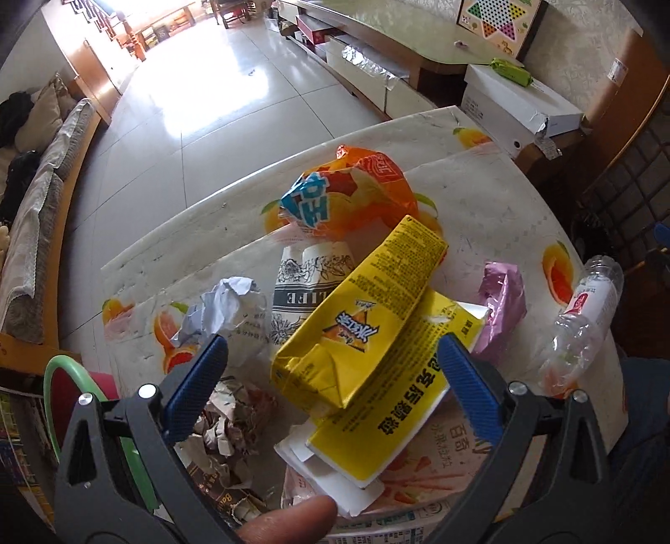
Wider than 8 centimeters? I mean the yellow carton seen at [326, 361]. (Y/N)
N
